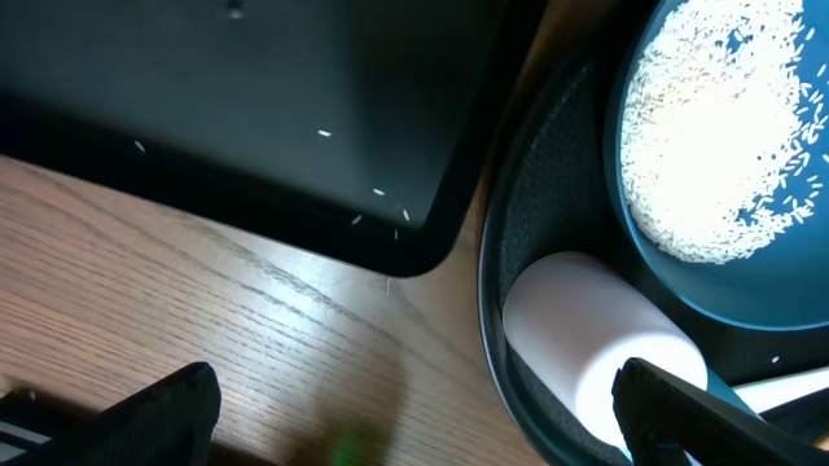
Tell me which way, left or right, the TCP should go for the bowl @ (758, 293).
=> right
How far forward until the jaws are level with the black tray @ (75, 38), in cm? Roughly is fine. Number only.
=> 15
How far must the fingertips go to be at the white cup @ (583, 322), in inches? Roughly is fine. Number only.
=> 5
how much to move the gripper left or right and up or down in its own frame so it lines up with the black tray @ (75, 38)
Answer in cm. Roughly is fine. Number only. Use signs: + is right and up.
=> [-17, 7]
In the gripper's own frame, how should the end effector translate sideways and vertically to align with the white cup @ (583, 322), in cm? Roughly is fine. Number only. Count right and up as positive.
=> [7, -4]
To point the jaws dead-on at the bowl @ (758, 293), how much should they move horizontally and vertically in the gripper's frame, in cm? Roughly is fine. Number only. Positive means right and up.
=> [19, -6]
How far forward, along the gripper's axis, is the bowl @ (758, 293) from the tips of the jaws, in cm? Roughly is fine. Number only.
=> 12
